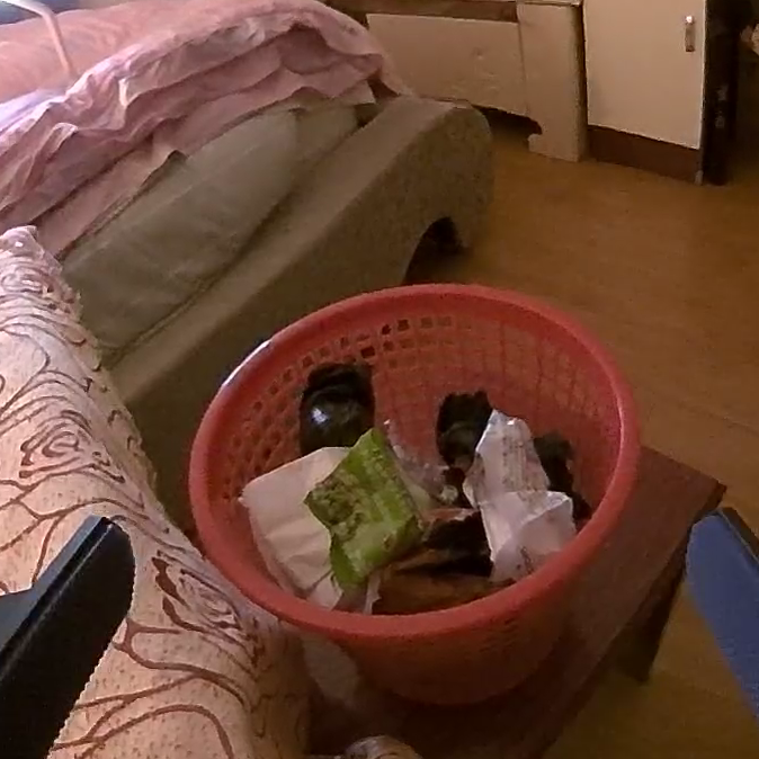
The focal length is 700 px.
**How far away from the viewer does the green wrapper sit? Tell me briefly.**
Somewhere near 304 mm.

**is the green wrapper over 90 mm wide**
no

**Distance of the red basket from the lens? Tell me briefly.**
I'd say 385 mm.

